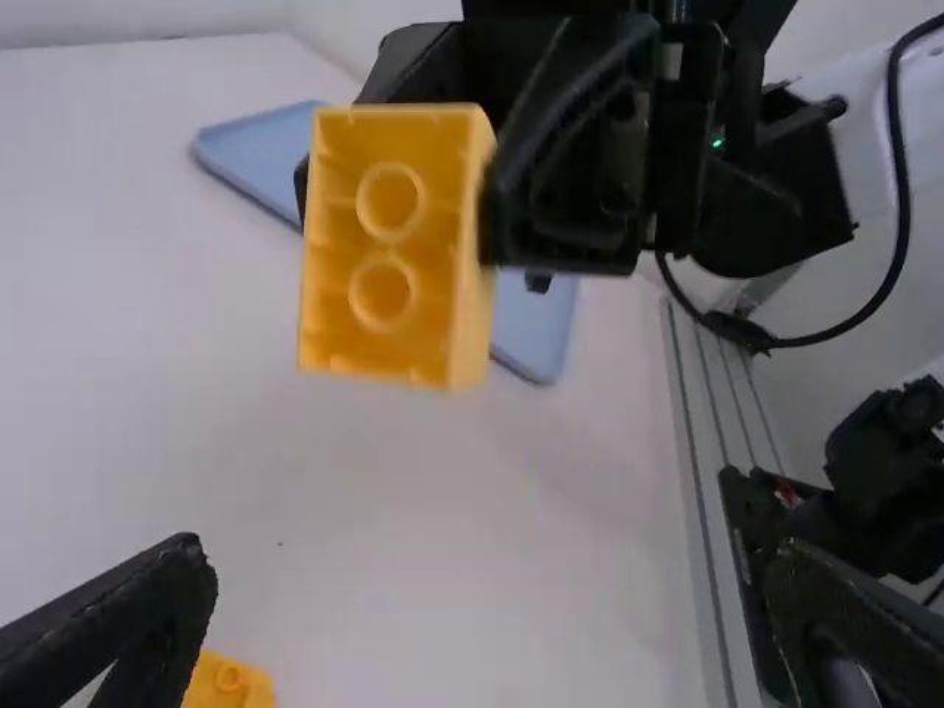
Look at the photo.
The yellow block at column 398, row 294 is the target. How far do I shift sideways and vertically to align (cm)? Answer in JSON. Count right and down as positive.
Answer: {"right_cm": -1.5, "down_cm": -3.8}
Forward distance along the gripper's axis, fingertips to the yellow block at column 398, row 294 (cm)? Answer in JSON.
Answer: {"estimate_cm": 2.6}
